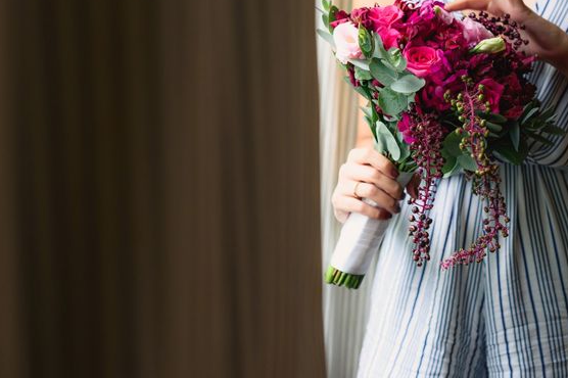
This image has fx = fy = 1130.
Please report the distance between the lens and the bouquet of flowers. (in metres) Tell me briefly. Answer: 1.36 m.
Measure point <58, 203> to the dark red berry sprig at <480, 175>, straight line. (in metres) Tell me briefly. Answer: Around 0.50 m, point to point.
What's the range from the camera to the white ribbon wrapped stem? (in metres) Answer in a sentence. Answer: The depth is 1.45 m.
What distance separates the white ribbon wrapped stem at <361, 238> from the bouquet of flowers at <436, 113>? (in metres) Answer in a sentence. Answer: I'd say 0.20 m.
Measure the straight-line distance from point <245, 32> to point <561, 163>. (in metres) Tell me briefly. Answer: Roughly 0.50 m in a straight line.
